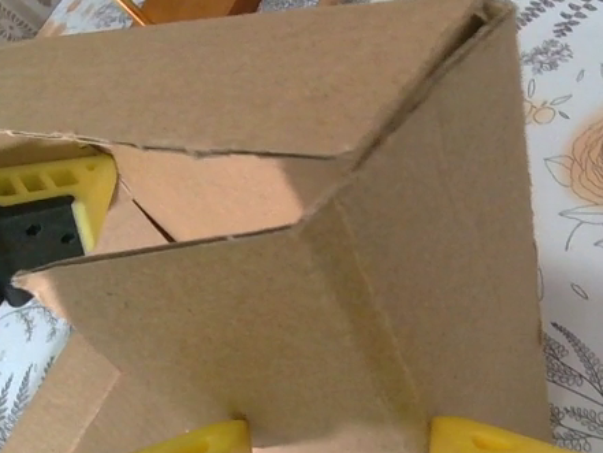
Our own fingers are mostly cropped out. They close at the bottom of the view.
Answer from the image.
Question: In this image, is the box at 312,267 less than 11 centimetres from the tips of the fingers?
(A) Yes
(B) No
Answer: A

